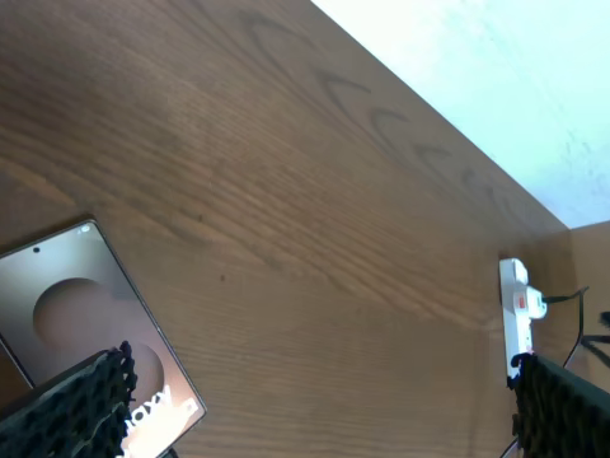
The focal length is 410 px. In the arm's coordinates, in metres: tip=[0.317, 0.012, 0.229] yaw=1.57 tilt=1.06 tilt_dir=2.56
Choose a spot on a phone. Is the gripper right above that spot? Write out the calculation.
Phone: at (55, 294)
Going straight down, the gripper lands at: (63, 377)
Offset right in the image: about -0.017 m
Offset up in the image: about 0.048 m
Image right, in the arm's axes = (cos(yaw), sin(yaw)) = (cos(1.57), sin(1.57)) = (0.001, 1.000)
Image up, in the arm's axes = (-sin(yaw), cos(yaw)) = (-1.000, 0.001)
Move = offset right * image right + offset up * image up = -0.017 * (0.001, 1.000) + 0.048 * (-1.000, 0.001) = (-0.048, -0.017) m
Goal = tip + move = (0.317, 0.012) + (-0.048, -0.017) = (0.269, -0.005) m
Distance to move = sqrt((-0.048)^2 + (-0.017)^2) = 0.051 m
Lined up (within 0.02 m)? 0.051 >= 0.02, so no
